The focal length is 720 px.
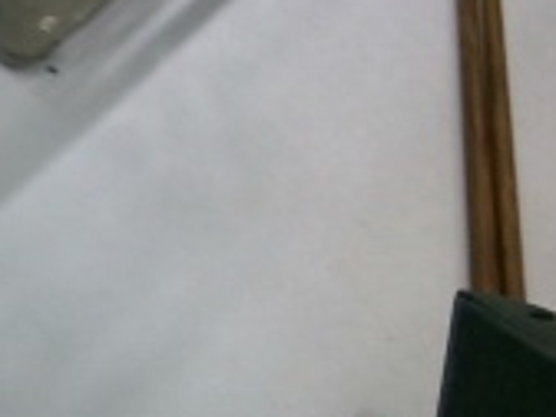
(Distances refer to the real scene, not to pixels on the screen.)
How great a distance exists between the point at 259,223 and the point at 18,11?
8.3 cm

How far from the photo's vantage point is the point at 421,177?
0.217 m

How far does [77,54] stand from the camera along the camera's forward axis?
0.200 meters

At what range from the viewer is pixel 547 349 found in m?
0.086

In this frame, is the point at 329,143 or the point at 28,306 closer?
the point at 28,306

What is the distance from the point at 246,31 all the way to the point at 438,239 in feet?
0.262

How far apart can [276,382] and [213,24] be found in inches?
4.06

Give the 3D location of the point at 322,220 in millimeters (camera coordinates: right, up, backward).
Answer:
(11, -3, -205)

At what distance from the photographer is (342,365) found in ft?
0.635

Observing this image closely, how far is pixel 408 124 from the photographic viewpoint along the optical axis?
0.725 ft

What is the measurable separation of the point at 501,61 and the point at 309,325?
98mm

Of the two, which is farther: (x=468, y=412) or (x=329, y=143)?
(x=329, y=143)

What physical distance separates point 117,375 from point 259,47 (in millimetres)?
102

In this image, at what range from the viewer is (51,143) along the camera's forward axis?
190mm

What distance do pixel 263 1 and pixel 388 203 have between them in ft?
0.227

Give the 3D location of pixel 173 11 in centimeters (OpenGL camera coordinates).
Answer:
(-3.1, 5.7, -21.2)

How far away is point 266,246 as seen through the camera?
198mm

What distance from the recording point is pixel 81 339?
6.95 inches

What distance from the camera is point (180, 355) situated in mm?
182

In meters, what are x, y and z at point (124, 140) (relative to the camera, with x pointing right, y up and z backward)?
(-0.042, 0.019, -0.196)

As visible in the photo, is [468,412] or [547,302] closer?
[468,412]

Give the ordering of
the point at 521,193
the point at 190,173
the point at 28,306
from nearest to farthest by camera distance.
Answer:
the point at 28,306 → the point at 190,173 → the point at 521,193

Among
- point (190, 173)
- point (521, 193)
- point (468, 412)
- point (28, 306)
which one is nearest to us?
point (468, 412)
